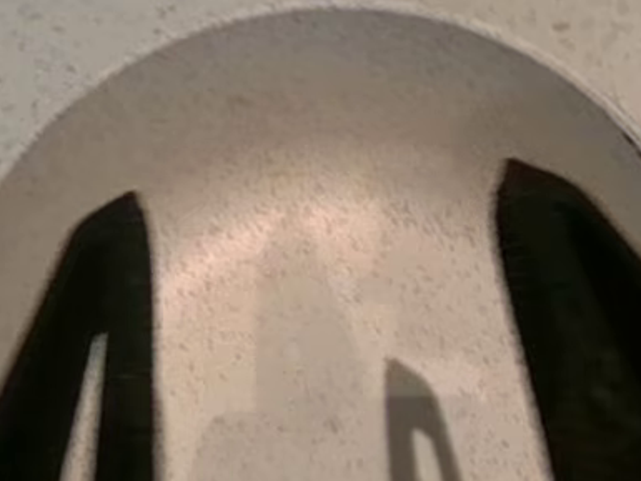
What is the depth value of the cream-white bowl at (325,84)? In m, please. 0.203
I'd like the distance from the camera to point (392,415). In m, please. 0.206
Could you estimate how far point (4,109) is from the camera? In m, please. 0.246
